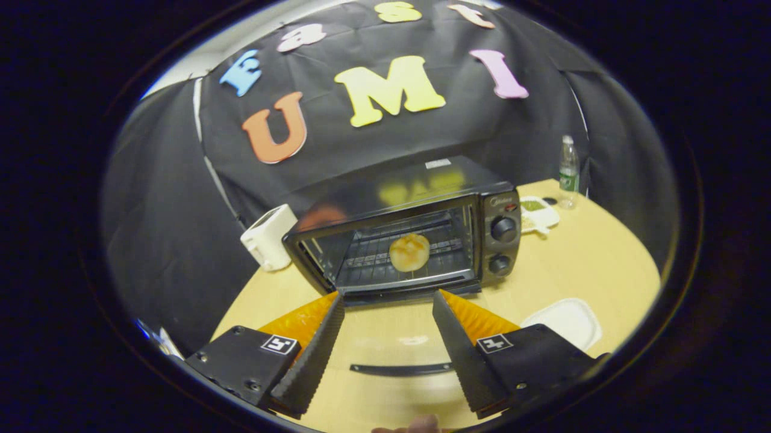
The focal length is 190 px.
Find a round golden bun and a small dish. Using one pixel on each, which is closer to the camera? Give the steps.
Round golden bun: at (409, 252), depth: about 33.4 cm
Small dish: at (536, 210), depth: about 39.3 cm
Depths: 33.4 < 39.3
Closer to the camera: round golden bun
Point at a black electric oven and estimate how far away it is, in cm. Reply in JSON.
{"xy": [503, 207], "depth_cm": 20.8}
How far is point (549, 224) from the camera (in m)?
0.335
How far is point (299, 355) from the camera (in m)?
0.061
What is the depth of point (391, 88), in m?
0.554
